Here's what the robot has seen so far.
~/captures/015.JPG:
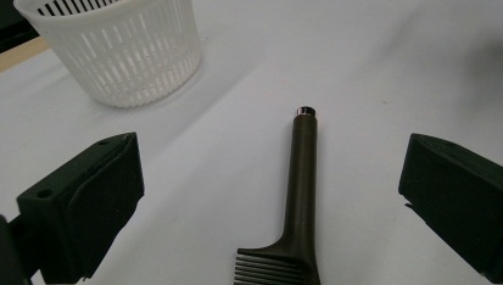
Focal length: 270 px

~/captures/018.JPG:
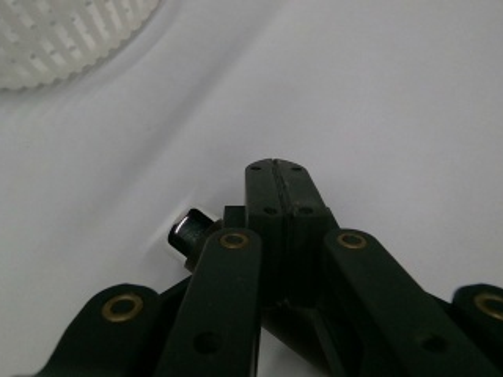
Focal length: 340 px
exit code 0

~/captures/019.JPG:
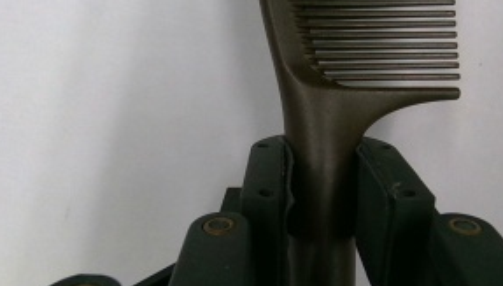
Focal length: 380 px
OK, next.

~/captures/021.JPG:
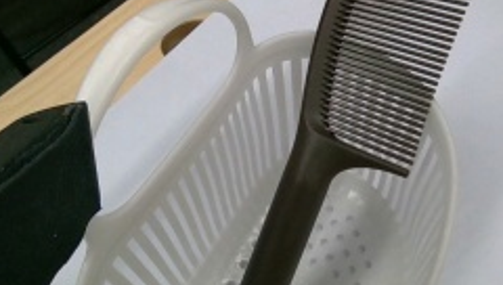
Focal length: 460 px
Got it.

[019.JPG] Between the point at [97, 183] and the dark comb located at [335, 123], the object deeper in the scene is the point at [97, 183].
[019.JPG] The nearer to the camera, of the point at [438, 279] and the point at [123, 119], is the point at [438, 279].
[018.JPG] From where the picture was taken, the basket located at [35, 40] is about 11.8 cm away.
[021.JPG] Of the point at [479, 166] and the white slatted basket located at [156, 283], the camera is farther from the point at [479, 166].
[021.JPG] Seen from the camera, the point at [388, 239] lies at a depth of 22.5 cm.
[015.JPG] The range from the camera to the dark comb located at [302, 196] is 16.7 cm.
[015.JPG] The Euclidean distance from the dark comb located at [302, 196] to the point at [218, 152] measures 7.8 cm.
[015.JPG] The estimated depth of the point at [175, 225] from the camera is 17.5 cm.
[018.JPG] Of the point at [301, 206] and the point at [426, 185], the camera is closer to the point at [301, 206].
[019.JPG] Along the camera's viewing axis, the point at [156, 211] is 12.8 cm out.
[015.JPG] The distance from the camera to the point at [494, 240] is 6.0 cm.
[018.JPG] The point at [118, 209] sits 12.4 cm from the camera.
